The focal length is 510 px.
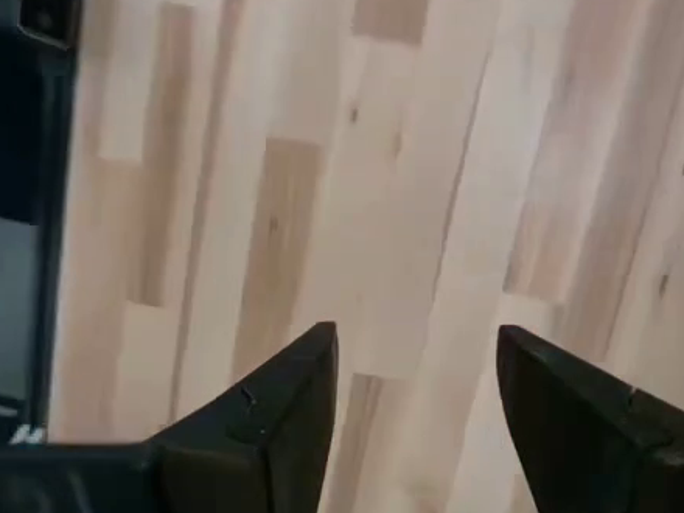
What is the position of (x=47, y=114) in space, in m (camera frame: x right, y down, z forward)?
(-0.208, -0.101, 0.367)

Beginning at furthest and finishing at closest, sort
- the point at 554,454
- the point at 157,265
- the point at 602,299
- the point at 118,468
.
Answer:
the point at 157,265 > the point at 602,299 > the point at 554,454 > the point at 118,468

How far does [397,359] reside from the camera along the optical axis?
0.354 metres

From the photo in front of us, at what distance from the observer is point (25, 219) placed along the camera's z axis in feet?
1.283

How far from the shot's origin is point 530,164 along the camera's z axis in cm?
32.0

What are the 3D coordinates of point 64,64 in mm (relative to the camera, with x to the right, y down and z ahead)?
(-193, -134, 360)

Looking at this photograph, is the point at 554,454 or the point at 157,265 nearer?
the point at 554,454

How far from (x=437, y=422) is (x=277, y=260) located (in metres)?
0.162

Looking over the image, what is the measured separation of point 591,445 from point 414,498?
339mm

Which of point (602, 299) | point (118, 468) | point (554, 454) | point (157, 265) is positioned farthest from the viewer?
point (157, 265)

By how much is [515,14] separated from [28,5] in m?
0.295

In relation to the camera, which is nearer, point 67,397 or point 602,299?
point 602,299

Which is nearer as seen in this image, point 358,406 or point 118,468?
point 118,468

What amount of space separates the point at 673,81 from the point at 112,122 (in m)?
0.371

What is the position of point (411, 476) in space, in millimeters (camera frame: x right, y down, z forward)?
(51, 161, 365)

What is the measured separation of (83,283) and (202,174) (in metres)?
0.126

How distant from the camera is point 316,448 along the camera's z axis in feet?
0.285

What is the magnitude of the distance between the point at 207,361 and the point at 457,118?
247 millimetres

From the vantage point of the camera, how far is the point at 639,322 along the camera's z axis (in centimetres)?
32.3

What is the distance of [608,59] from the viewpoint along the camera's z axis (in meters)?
0.304

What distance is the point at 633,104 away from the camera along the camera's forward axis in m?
0.305

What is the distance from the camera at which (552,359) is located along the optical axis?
0.083m

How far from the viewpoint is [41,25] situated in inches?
12.65
